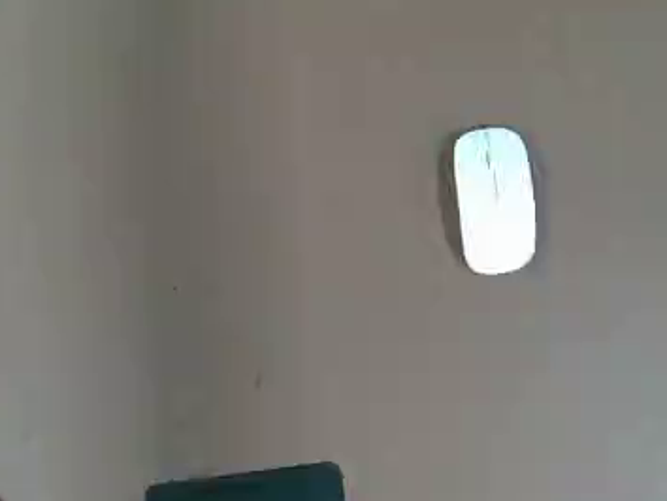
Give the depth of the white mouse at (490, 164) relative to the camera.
55.3 cm.
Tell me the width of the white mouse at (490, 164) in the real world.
5.7 cm.
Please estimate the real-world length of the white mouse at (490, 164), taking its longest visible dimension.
11.1 cm.
